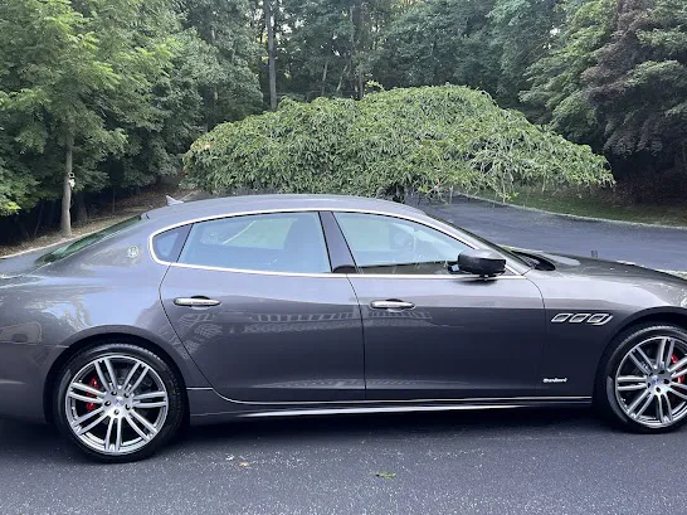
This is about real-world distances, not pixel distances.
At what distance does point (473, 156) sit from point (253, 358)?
21.0 ft

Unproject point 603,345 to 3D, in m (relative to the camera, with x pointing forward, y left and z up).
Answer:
(3.95, -1.52, -0.52)

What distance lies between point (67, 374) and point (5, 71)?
1679 cm

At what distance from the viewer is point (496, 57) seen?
37.8 m

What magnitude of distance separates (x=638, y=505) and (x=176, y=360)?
2.43m

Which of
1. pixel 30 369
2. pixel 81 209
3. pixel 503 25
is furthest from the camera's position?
pixel 503 25

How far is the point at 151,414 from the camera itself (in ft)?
12.1

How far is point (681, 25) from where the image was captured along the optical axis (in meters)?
20.3

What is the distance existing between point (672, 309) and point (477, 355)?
1.20m

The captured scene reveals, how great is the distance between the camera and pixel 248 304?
366cm

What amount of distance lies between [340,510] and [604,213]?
84.6 feet

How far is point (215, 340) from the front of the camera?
364cm

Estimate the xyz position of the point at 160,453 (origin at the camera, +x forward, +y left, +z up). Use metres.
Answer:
(3.75, 1.05, -1.13)

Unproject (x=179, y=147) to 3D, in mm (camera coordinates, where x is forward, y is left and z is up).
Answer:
(32002, 7908, 5259)

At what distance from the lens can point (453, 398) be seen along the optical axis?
3.92 m

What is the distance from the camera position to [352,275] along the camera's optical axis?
12.5 ft

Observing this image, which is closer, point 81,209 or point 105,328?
point 105,328

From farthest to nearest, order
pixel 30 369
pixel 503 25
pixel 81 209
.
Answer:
pixel 503 25
pixel 81 209
pixel 30 369

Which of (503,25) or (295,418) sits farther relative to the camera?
(503,25)

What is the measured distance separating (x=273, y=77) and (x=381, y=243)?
42.1 m

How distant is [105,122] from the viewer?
2334cm

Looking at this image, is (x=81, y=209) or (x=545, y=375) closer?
(x=545, y=375)

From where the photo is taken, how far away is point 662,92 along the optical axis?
2175 cm
